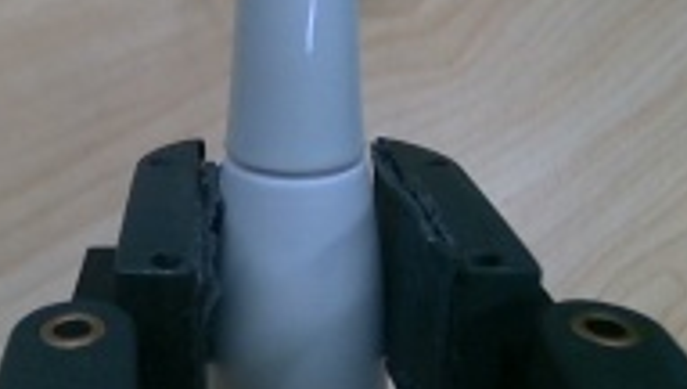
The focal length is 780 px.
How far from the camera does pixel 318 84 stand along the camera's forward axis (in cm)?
8.9

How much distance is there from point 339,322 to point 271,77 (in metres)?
0.030

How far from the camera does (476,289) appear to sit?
0.258 ft

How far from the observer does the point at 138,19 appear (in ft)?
0.844

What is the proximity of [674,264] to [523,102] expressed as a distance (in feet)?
0.216

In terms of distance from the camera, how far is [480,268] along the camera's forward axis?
0.079 m

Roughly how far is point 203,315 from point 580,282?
0.178 meters

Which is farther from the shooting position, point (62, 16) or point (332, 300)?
point (62, 16)

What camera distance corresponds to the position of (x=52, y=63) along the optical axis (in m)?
0.242

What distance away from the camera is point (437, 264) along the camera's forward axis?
0.082 m

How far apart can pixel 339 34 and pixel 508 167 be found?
17.1 cm

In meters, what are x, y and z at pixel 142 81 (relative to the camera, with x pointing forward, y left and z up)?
(0.245, 0.065, 0.037)

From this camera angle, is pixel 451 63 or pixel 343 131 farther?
pixel 451 63

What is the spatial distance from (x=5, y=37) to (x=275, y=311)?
19.6cm

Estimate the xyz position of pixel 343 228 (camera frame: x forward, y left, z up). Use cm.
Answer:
(9.2, 0.0, -0.4)

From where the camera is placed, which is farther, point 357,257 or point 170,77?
point 170,77

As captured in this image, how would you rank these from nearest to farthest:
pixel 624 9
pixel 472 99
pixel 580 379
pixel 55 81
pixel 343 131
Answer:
1. pixel 580 379
2. pixel 343 131
3. pixel 55 81
4. pixel 472 99
5. pixel 624 9

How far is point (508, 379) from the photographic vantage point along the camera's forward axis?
0.269 ft

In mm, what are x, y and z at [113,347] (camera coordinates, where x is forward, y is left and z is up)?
(67, 20, -14)

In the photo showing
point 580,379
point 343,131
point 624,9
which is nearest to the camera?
point 580,379

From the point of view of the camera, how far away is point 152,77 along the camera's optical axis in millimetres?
247

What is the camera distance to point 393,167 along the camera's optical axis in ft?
0.329

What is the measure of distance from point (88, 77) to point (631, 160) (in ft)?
0.571
